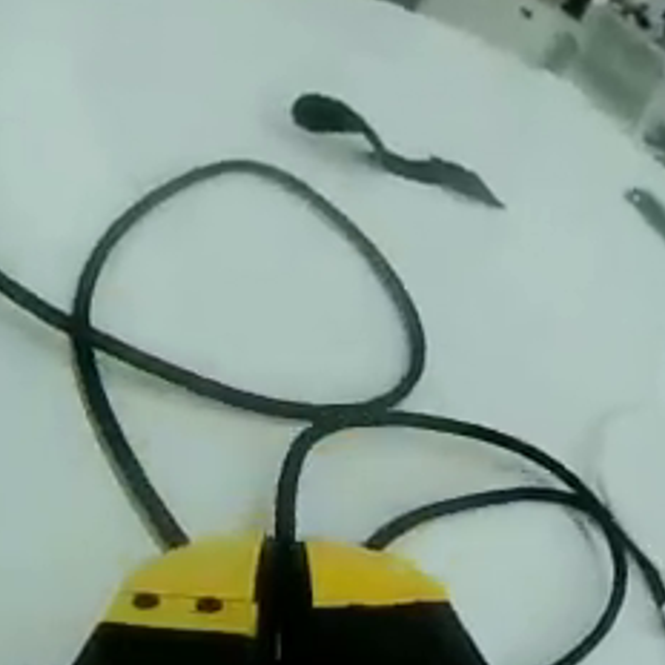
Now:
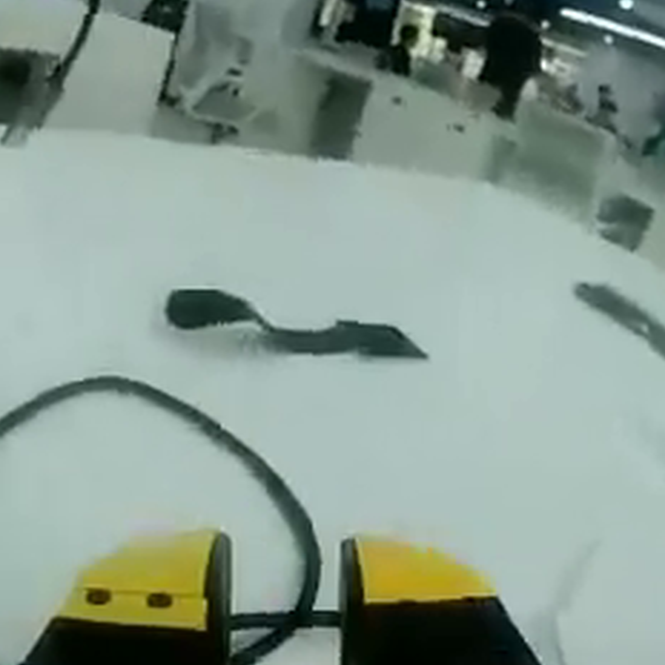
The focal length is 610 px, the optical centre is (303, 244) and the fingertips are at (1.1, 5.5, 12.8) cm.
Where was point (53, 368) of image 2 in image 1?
[200, 147]
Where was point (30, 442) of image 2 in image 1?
[188, 209]
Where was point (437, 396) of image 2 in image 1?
[506, 245]
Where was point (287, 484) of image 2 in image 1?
[400, 280]
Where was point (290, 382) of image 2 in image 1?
[392, 199]
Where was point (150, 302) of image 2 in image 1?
[272, 104]
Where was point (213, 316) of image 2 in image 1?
[334, 125]
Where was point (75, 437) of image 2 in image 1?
[224, 211]
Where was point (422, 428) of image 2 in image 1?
[494, 267]
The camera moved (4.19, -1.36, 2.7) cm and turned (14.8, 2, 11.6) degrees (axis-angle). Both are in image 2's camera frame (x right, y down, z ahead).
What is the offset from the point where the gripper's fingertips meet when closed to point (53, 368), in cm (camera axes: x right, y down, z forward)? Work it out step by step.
Same point in image 1: (200, 147)
Lens distortion: too large to triangulate
Depth: about 21.0 cm
Right of the camera: about -9.3 cm
Down from the camera: about 4.6 cm
Offset = (right, down, depth) - fingertips = (-9.3, 4.6, 21.0) - (1.1, 5.5, 12.8) = (-10.4, -0.9, 8.2) cm
If I closed now, would that point be between the fingertips? no
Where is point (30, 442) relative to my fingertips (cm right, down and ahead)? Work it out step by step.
Same point in image 1: (188, 209)
Lens distortion: too large to triangulate
Depth: about 17.1 cm
Right of the camera: about -8.6 cm
Down from the camera: about 6.3 cm
Offset = (right, down, depth) - fingertips = (-8.6, 6.3, 17.1) - (1.1, 5.5, 12.8) = (-9.7, 0.8, 4.3) cm
If I closed now, would that point be between the fingertips? no
